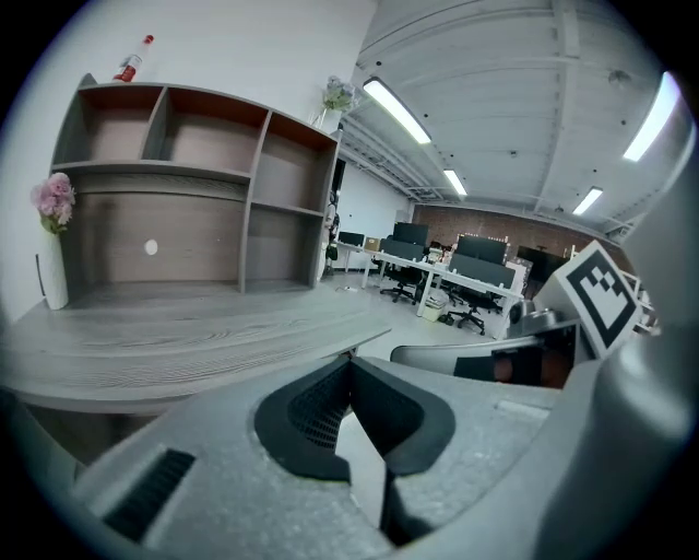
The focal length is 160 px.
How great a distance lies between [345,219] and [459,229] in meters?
3.533

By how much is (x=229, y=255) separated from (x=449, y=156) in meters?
3.874

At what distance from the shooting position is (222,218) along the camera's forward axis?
17.21 inches

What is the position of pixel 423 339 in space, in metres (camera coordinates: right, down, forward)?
(0.864, 0.756, 1.806)

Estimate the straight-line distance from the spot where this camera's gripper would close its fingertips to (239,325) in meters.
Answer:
0.313

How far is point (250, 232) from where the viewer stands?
51.0 cm

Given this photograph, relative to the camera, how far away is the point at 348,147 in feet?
10.012

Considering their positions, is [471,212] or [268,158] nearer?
[268,158]

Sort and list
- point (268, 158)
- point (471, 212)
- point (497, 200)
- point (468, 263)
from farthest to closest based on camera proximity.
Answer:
point (471, 212), point (497, 200), point (468, 263), point (268, 158)

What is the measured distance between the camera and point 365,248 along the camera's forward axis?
3081 millimetres

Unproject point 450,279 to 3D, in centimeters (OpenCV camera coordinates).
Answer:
(133.6, 4.4, 201.6)

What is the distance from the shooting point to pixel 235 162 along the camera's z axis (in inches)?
15.78

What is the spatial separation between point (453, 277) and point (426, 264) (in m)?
0.468

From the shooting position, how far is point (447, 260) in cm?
219.3

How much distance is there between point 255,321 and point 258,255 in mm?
305

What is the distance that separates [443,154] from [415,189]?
2047mm

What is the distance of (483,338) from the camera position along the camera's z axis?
1997 millimetres

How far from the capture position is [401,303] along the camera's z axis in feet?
9.252

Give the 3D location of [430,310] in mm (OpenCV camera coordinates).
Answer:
(1213, 513, 2330)

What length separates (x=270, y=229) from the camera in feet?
1.818

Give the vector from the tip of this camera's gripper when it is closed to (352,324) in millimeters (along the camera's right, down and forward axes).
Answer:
(-4, 70, 305)

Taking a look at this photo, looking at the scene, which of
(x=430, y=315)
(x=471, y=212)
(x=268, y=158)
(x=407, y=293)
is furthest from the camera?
(x=471, y=212)

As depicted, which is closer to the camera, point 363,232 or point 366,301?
point 366,301

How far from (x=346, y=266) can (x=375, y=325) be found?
3775mm

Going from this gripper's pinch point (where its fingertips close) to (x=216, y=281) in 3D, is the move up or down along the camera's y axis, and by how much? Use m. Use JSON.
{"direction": "up", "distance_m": 0.035}

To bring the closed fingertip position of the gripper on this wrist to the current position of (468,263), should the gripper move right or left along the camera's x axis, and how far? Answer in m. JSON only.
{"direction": "right", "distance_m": 1.496}
